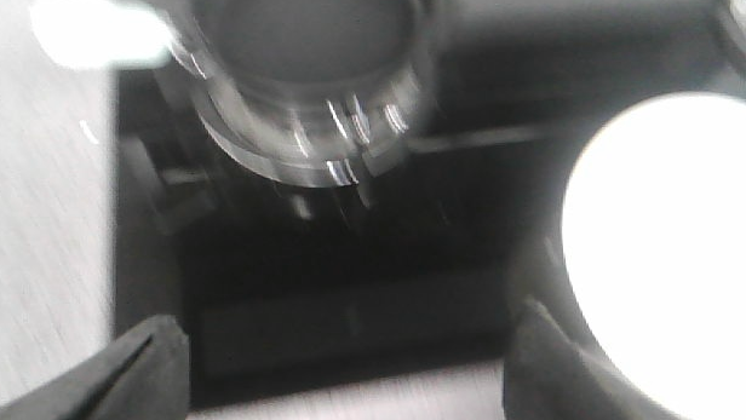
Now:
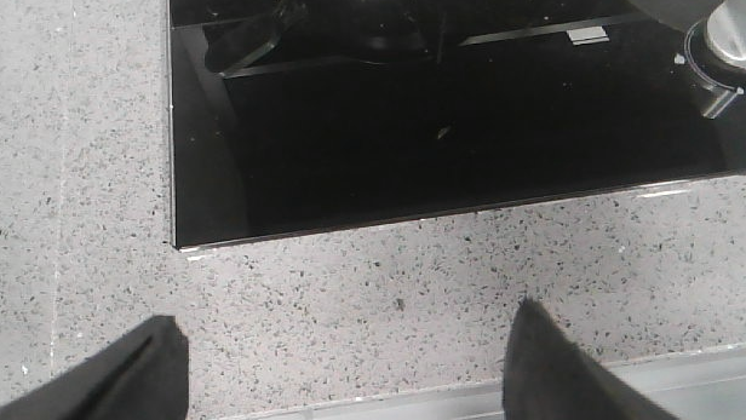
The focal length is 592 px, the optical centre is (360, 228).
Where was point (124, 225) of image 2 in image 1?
hidden
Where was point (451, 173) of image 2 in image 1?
[365, 360]
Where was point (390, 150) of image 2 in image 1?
[312, 338]
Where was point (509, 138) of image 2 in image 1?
[415, 326]
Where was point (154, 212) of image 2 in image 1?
hidden
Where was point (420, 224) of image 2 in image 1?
[338, 409]
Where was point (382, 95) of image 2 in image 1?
[306, 283]
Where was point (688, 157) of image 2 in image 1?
hidden
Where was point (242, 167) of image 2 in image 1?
hidden
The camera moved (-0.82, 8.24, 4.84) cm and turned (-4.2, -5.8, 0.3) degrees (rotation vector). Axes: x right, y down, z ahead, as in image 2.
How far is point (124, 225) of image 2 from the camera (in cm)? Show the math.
Match in image 1: hidden, so can't triangulate
Depth ~ 31.3 cm
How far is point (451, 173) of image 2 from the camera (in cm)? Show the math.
Match in image 1: (365, 360)
Lens distortion: small
Corrected for the turn = (365, 360) rotated by (4.2, 5.8, -0.3) degrees = (425, 316)
Parallax in y = 316 - 173 = 143 px
Pixels from centre = 316 - 228 = 88 px
Depth = (focal length * move down - pixels from centre * move ahead) / parallax = (592 * 8.24 - 88 * 4.84) / 143 = (4878.08 - 425.92) / 143 = 4452.16 / 143 = 31.1 cm
